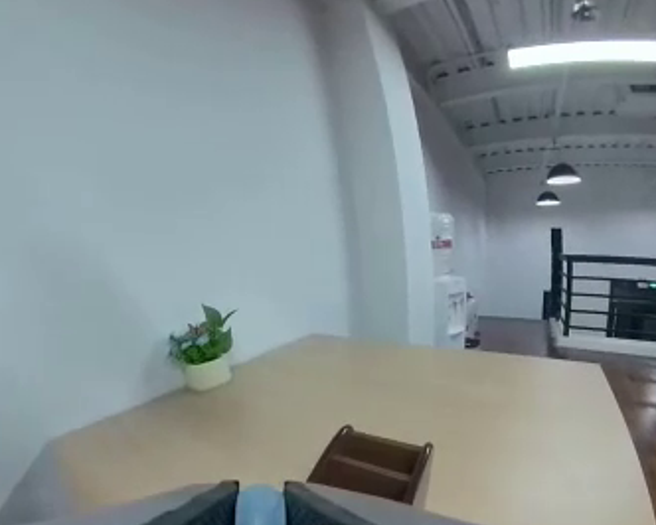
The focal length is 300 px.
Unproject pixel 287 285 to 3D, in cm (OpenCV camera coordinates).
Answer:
(-15.9, 8.8, 118.1)

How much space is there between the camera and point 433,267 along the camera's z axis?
213.8 cm

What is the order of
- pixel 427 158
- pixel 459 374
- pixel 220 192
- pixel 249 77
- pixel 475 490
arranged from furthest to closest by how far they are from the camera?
pixel 427 158, pixel 249 77, pixel 220 192, pixel 459 374, pixel 475 490

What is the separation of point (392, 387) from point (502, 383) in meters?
0.269

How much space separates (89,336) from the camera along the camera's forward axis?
1.827ft

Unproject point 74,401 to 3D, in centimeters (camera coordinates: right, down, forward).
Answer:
(-59.5, 30.5, 49.1)

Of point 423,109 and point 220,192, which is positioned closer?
point 220,192

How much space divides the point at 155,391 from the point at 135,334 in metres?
0.174

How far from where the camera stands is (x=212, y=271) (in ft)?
2.920

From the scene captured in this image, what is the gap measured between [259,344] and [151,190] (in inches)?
24.71

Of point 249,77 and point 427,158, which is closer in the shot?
point 249,77

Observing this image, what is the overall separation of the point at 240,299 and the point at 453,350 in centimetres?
71.3

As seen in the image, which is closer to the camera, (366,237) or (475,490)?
(475,490)

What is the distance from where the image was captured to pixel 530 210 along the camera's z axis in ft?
18.434

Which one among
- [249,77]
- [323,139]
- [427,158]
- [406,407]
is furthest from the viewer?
[427,158]

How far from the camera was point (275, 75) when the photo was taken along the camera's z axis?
1237 millimetres

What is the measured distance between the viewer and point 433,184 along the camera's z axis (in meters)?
3.159

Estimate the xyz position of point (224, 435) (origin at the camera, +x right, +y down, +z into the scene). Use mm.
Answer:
(-200, 339, 497)

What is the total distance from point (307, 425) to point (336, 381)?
218 mm

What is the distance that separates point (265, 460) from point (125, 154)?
2.675 ft

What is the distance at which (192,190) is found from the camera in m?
0.856

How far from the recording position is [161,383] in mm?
692

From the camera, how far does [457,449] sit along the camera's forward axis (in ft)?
1.392
